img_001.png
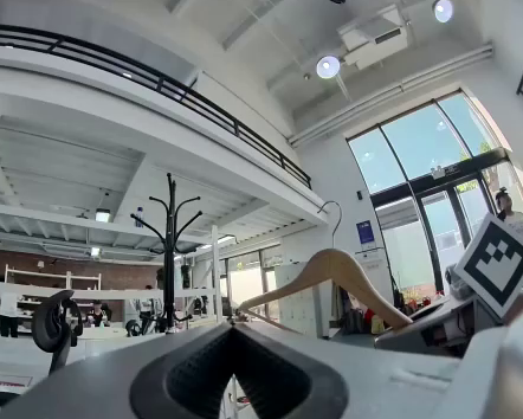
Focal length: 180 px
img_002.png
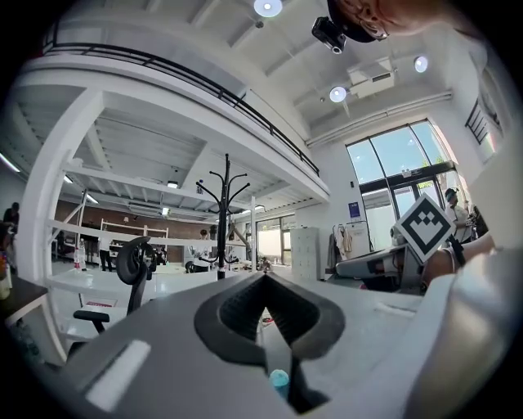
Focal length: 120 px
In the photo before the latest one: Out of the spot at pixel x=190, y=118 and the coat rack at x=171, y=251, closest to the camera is the coat rack at x=171, y=251.
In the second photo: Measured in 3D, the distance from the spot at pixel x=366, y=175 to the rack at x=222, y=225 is 4.36m.
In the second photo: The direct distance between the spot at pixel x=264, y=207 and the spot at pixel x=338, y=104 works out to 4.35m.
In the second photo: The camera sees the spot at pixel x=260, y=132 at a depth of 1.55m.
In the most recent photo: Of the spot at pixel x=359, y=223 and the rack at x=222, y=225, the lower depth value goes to the rack at x=222, y=225.
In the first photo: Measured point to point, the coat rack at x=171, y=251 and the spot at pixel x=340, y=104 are 4.89m apart.
